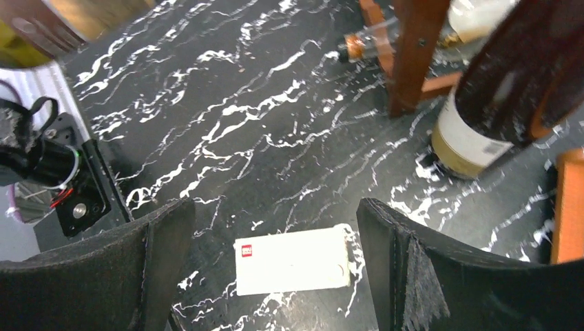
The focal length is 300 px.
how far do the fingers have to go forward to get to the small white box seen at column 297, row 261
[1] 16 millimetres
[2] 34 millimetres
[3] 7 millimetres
[2]
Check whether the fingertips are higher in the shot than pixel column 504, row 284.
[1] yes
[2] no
[1]
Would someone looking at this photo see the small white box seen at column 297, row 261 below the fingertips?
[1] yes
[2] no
[1]
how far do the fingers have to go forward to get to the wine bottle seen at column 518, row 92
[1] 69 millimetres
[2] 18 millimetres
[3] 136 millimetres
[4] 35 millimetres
[1]
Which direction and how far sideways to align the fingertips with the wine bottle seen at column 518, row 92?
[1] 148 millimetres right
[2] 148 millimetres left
[1]
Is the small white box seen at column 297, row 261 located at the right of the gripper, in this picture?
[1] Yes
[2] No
[1]
